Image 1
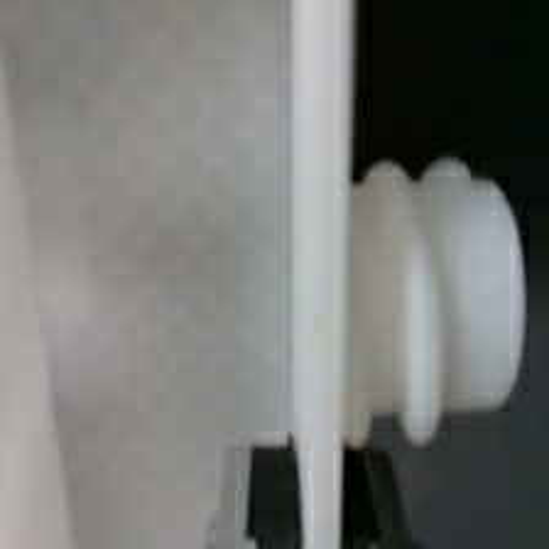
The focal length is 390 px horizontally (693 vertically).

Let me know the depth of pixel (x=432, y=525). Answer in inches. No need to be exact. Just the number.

4

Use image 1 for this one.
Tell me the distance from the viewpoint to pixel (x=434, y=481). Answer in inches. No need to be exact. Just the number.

4

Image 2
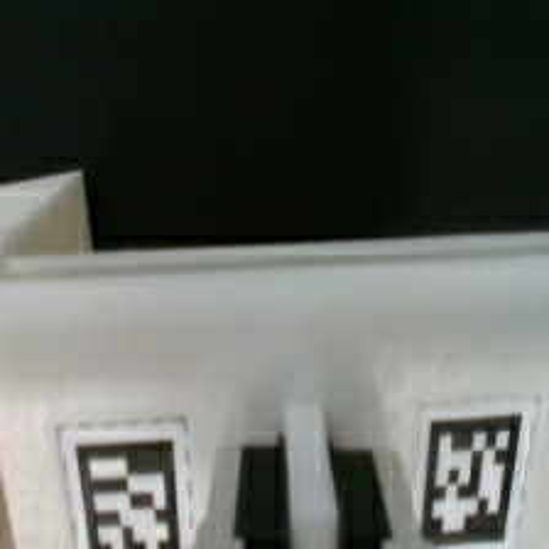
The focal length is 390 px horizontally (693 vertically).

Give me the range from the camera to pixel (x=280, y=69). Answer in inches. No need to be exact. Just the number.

5

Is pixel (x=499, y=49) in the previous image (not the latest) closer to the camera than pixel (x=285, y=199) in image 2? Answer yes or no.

Yes.

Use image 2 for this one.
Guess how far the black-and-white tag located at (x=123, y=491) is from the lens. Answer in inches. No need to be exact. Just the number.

5

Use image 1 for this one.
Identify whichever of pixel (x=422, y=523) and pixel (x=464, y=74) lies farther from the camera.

pixel (x=422, y=523)

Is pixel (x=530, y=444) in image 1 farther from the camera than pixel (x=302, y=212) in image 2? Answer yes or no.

No.

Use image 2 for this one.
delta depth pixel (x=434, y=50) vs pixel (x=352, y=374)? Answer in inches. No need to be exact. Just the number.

1

